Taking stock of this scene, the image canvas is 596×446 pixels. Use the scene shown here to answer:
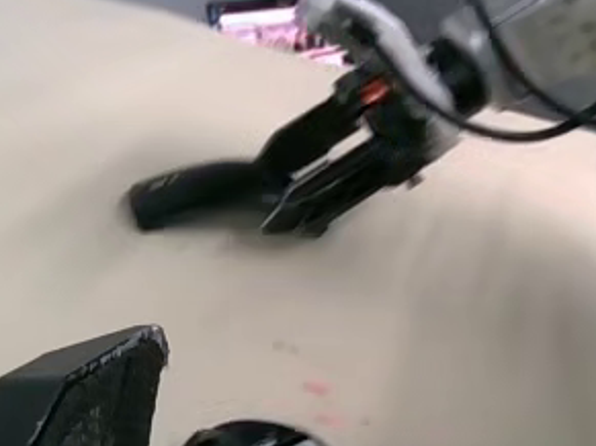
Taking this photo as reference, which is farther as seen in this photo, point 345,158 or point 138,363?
point 345,158

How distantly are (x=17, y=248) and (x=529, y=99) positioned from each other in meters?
0.273

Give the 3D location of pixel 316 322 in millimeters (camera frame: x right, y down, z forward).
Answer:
(9, 48, 381)

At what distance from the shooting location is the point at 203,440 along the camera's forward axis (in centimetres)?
27.7

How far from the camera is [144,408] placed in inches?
3.83

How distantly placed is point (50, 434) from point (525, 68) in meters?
0.387

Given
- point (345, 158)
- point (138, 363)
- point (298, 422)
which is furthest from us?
point (345, 158)

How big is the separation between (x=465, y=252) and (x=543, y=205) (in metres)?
0.103

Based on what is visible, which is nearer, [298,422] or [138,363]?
[138,363]

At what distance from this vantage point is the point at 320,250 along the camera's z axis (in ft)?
1.440

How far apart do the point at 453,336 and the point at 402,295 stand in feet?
0.122

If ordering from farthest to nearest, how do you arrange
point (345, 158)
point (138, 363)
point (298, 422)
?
point (345, 158) → point (298, 422) → point (138, 363)

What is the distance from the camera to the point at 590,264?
466 millimetres

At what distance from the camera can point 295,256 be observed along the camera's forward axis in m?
0.429

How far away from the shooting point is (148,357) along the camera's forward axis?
0.100 m

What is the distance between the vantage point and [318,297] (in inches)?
15.71

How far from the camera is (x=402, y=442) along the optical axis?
316 mm

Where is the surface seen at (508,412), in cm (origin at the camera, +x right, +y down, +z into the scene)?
(9.2, 8.3, 34.1)

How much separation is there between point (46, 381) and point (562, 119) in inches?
16.02

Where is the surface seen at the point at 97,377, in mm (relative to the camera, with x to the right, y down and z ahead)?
(-20, 16, 83)

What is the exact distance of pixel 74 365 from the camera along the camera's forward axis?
8.2 centimetres

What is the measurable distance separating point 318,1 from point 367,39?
3.2 cm
